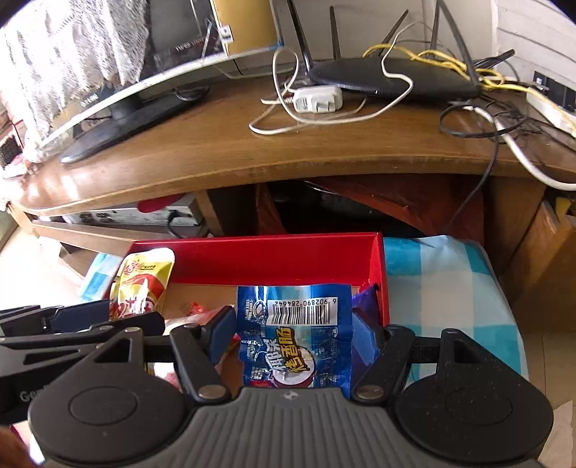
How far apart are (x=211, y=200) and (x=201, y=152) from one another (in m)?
0.059

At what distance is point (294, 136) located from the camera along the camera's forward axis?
0.247 metres

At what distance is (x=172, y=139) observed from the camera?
1.066 feet

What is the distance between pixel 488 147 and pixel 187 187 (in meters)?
0.290

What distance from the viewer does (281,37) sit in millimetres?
300

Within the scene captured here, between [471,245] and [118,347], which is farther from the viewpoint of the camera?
[471,245]

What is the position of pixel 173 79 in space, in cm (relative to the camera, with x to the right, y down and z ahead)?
(-31.0, -45.0, 55.3)

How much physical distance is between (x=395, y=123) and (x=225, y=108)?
0.867 ft

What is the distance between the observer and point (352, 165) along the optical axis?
209 mm

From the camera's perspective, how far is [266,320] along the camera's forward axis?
13.5 cm

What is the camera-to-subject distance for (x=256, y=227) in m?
0.359

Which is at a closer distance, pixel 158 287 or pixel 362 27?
pixel 158 287

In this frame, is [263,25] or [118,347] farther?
[263,25]

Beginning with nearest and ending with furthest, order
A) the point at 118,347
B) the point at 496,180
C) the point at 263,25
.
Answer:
the point at 118,347
the point at 263,25
the point at 496,180

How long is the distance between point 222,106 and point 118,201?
0.229m

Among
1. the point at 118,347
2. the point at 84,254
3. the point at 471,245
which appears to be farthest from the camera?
the point at 84,254

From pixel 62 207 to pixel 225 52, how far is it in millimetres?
350

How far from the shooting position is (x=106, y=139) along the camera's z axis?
42.0cm

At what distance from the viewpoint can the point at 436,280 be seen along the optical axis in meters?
0.245

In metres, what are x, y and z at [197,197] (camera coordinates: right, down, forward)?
(-0.111, -0.062, 0.301)

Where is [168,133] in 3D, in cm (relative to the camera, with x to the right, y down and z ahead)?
(-18.9, -18.1, 35.6)

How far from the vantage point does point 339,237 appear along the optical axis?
236 mm
